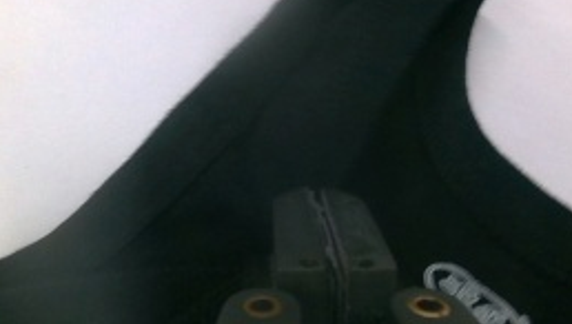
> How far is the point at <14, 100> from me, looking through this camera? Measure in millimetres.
145
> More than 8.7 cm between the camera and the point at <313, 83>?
yes
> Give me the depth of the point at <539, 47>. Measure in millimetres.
148
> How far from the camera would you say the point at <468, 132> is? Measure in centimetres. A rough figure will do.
12
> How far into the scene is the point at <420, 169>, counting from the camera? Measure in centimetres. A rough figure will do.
11
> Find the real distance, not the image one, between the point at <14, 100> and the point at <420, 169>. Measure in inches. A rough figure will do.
5
